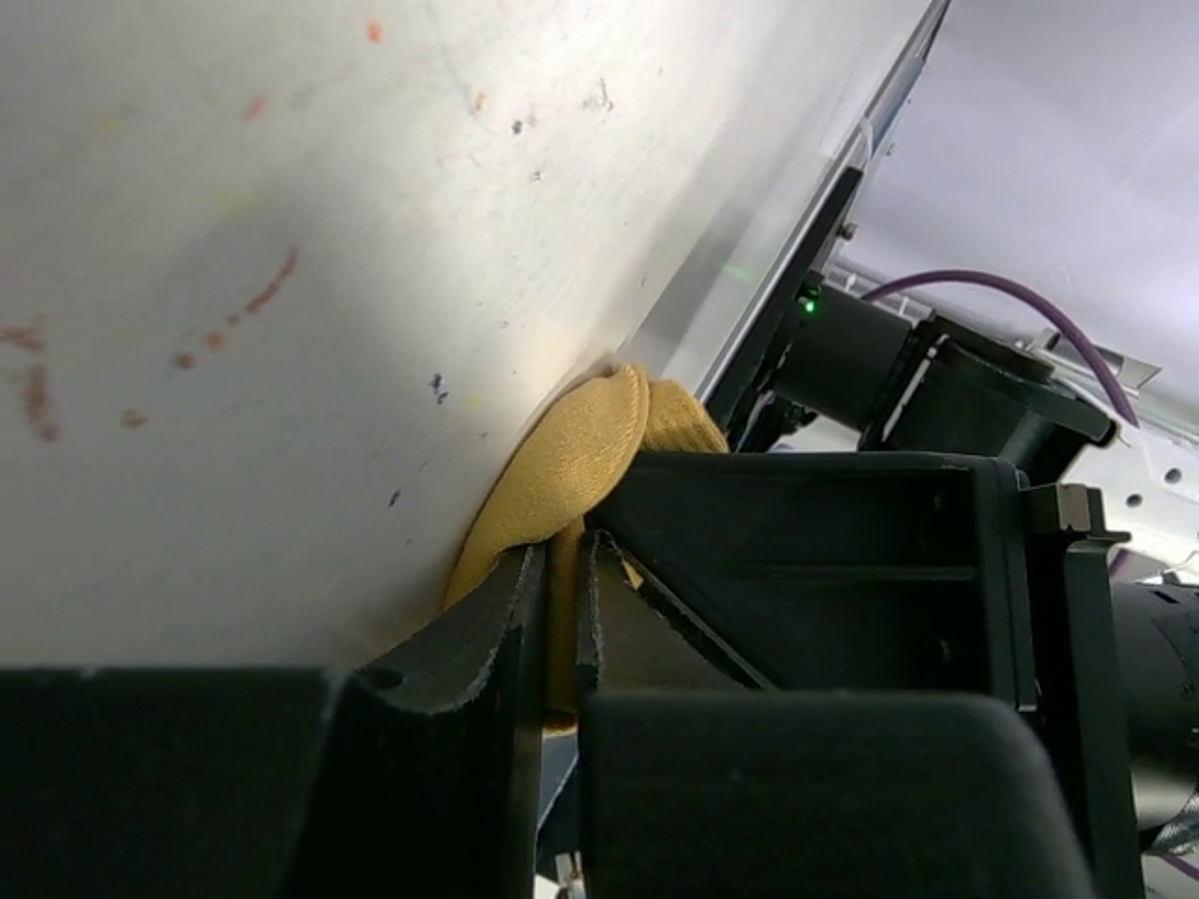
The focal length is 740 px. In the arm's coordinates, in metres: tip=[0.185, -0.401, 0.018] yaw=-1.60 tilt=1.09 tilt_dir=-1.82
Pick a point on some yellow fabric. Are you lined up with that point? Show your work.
Yellow fabric: pixel (581, 448)
Where the gripper would land if lowered vertically: (567, 541)
Error right in the picture ≈ 0.011 m
Error up in the picture ≈ 0.018 m
Picture right, in the arm's axes = (cos(yaw), sin(yaw)) = (cos(-1.60), sin(-1.60)) = (-0.029, -1.000)
Picture up, in the arm's axes = (-sin(yaw), cos(yaw)) = (1.000, -0.029)
Move = error right × picture right + error up × picture up = 0.011 × (-0.029, -1.000) + 0.018 × (1.000, -0.029) = (0.018, -0.012) m
Goal = tip + move = (0.185, -0.401) + (0.018, -0.012) = (0.203, -0.413) m
Distance to move = √(0.018² + (-0.012)²) = 0.022 m
Lined up (within 0.02 m)? 0.022 ≥ 0.02, so no
